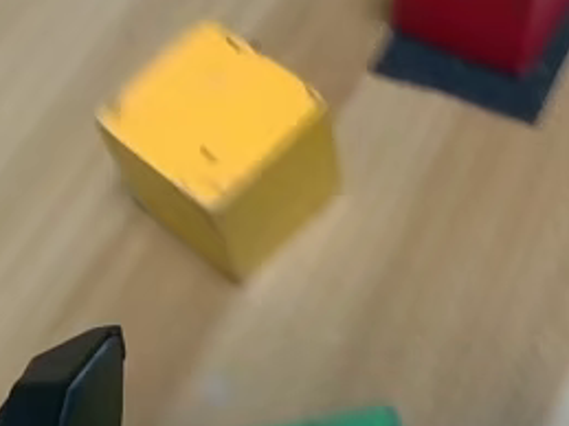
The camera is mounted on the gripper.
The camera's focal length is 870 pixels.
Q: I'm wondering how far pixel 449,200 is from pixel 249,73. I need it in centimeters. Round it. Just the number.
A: 6
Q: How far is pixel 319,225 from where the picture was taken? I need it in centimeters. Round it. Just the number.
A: 22
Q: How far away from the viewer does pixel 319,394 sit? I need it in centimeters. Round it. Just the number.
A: 20
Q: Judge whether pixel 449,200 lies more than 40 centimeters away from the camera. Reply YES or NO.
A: NO
